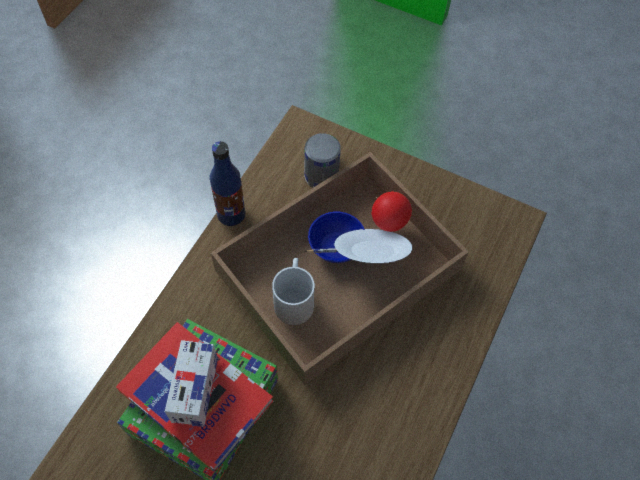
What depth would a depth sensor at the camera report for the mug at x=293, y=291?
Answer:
The distance from the camera to the mug at x=293, y=291 is 1.4 m.
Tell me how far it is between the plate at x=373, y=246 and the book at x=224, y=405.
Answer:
From the plate at x=373, y=246 to the book at x=224, y=405 it is 0.4 m.
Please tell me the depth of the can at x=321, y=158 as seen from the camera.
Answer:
Measured from the camera, the can at x=321, y=158 is 1.4 m away.
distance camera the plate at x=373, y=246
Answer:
Relative to the camera, the plate at x=373, y=246 sits at a depth of 1.4 m.
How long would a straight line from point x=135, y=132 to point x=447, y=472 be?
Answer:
Taking depth into account, point x=135, y=132 and point x=447, y=472 are 1.6 m apart.
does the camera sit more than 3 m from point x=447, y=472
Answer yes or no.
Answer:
No
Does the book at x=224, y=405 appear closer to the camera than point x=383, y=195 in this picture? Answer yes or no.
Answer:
Yes
